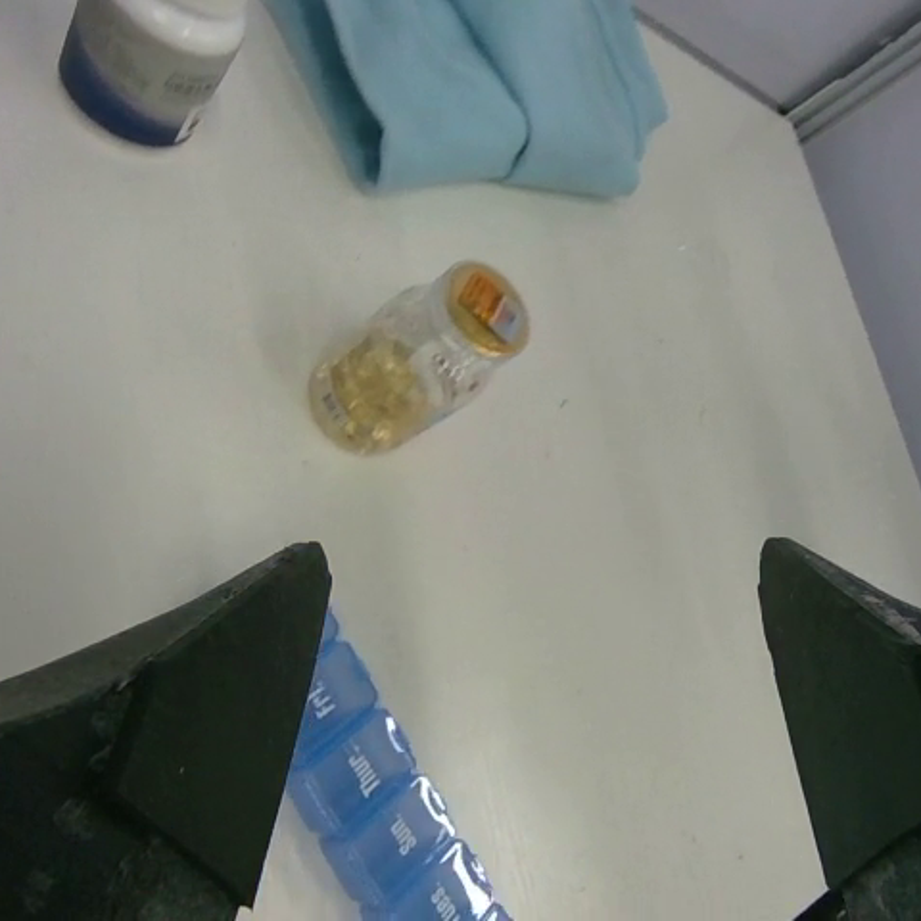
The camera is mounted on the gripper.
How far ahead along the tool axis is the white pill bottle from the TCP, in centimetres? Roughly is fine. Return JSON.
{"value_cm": 20}
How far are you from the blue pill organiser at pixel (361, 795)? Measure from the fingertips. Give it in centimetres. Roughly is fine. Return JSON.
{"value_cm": 15}
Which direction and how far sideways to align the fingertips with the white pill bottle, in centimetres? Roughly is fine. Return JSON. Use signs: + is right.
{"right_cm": -14}
